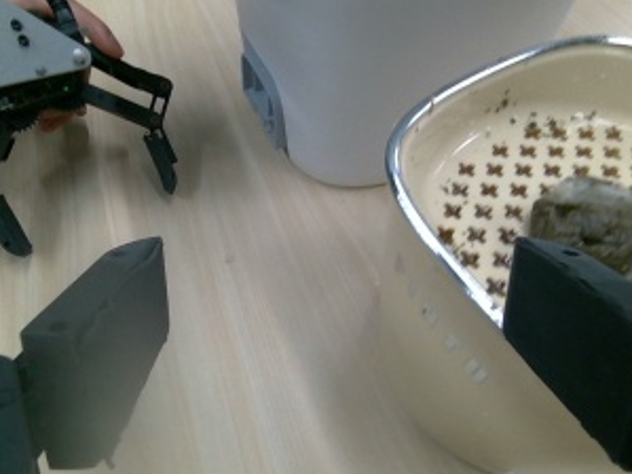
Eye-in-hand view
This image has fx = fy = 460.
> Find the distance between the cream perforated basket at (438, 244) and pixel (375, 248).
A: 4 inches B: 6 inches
B: 6 inches
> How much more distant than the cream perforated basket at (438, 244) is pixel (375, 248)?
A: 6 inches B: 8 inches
A: 6 inches
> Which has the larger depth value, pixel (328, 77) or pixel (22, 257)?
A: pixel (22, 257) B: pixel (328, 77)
A: pixel (22, 257)
